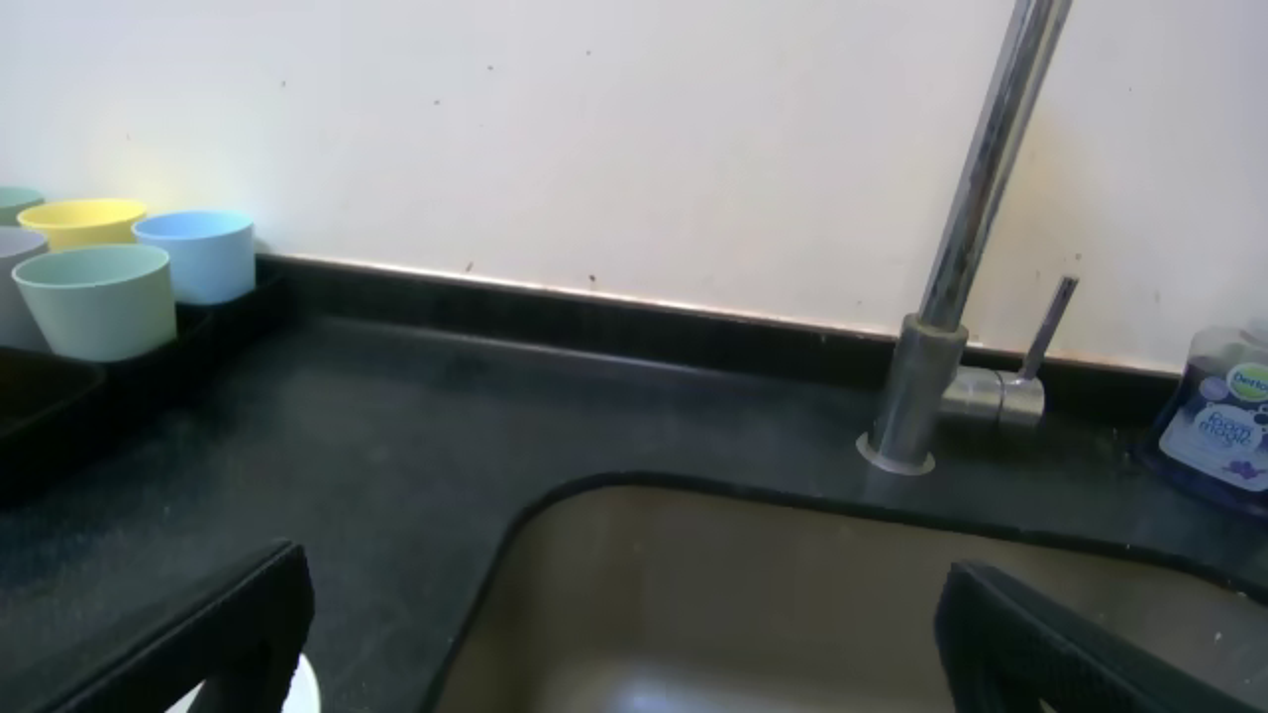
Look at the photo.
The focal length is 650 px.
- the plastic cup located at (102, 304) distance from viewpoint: 36.9 cm
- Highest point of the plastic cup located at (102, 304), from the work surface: 8.7 cm
